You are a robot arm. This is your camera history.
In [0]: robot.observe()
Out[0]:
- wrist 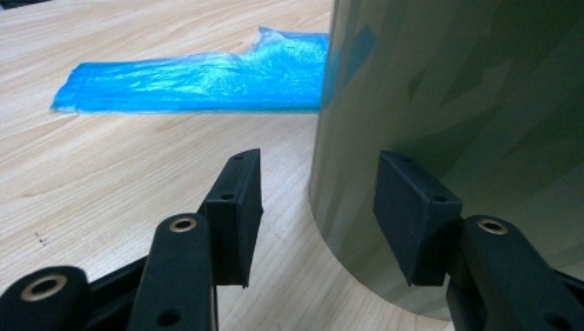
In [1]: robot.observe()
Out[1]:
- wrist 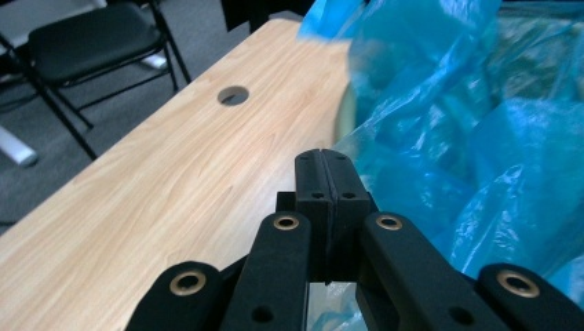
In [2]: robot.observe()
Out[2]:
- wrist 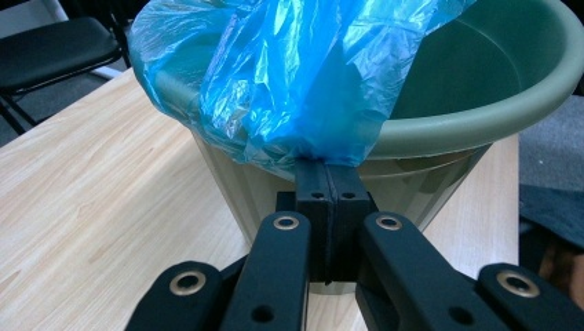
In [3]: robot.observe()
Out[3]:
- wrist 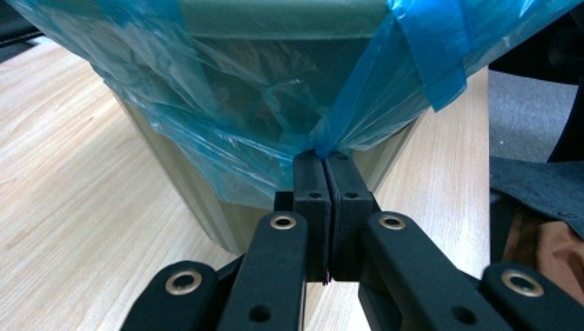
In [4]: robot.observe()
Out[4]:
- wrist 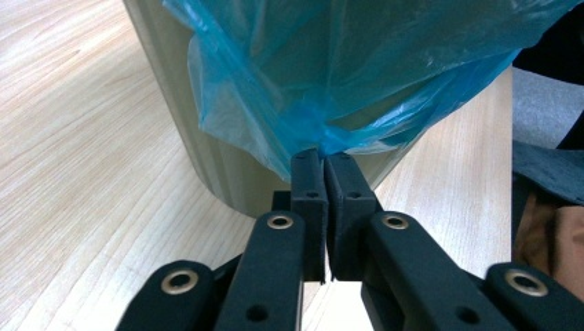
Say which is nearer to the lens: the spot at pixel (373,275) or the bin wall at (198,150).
the spot at pixel (373,275)
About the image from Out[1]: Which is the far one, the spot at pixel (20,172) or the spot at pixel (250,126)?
the spot at pixel (20,172)
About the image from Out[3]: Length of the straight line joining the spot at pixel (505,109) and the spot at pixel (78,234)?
159.2 cm
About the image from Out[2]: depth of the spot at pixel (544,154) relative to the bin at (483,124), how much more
106.7 cm
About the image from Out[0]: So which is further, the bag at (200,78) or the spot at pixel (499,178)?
the bag at (200,78)
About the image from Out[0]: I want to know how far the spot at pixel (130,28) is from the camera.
32.0 cm
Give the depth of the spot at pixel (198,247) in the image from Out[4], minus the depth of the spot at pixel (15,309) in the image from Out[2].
-6.3 cm
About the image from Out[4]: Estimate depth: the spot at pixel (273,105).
9.7 cm
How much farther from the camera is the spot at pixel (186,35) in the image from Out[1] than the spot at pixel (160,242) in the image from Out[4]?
164.5 cm
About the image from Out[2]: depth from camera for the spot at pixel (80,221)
31.0 cm
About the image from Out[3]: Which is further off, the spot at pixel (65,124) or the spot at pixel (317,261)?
the spot at pixel (65,124)
